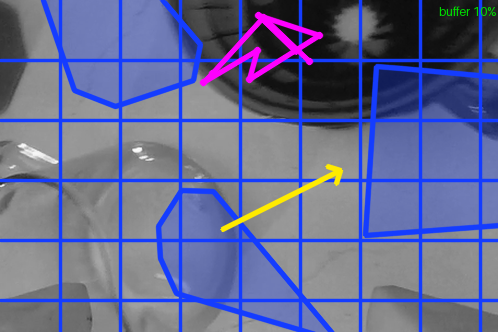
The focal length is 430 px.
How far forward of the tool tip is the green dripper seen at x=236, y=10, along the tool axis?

9.0 centimeters

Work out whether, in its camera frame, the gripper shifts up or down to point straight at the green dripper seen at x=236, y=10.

Up

